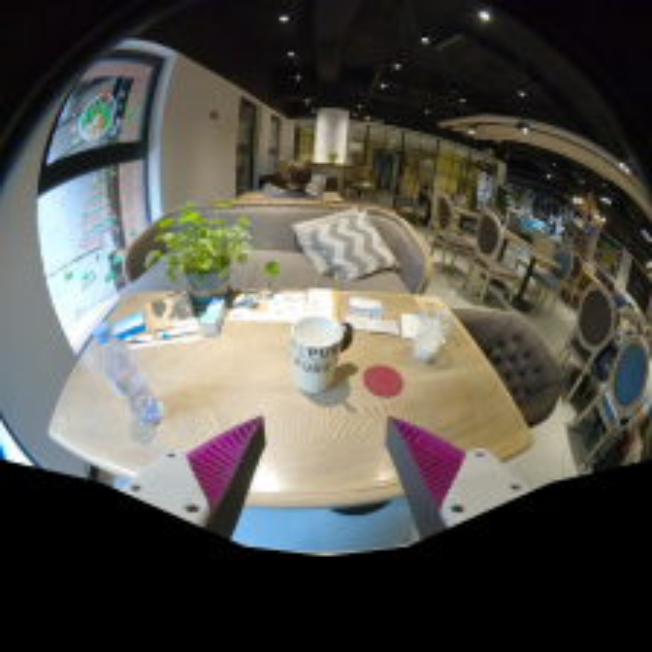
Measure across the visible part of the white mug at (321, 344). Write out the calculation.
Real size ≈ 13.9 cm
Opposite edges: (321, 318), (321, 391)
Apparent size = 391 - 318 = 73 px
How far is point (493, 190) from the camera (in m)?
4.839
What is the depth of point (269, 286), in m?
1.242
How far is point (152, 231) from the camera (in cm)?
125.3
